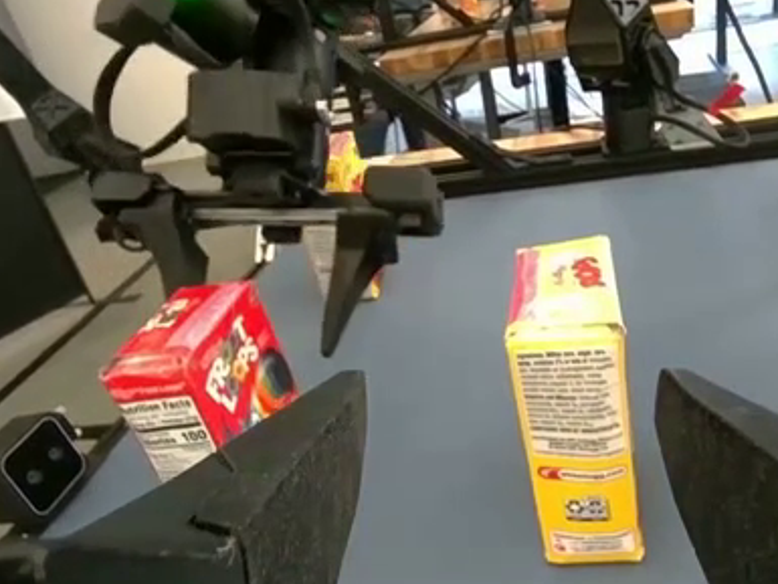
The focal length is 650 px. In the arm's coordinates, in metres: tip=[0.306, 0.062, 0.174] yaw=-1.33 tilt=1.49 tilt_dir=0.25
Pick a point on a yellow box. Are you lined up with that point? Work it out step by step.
Yellow box: at (572, 401)
Spot straight below the gripper: below the image
Offset right in the image ≈ 0.014 m
Offset up in the image ≈ 0.109 m
Image right, in the arm's axes = (cos(yaw), sin(yaw)) = (cos(-1.33), sin(-1.33)) = (0.238, -0.971)
Image up, in the arm's axes = (-sin(yaw), cos(yaw)) = (0.971, 0.238)
Move = offset right * image right + offset up * image up = 0.014 * (0.238, -0.971) + 0.109 * (0.971, 0.238) = (0.109, 0.012) m
Target = tip + move = (0.306, 0.062) + (0.109, 0.012) = (0.415, 0.074) m
Length of the move = sqrt(0.109^2 + 0.012^2) = 0.110 m
Lined up (within 0.02 m)? 0.110 >= 0.02, so no
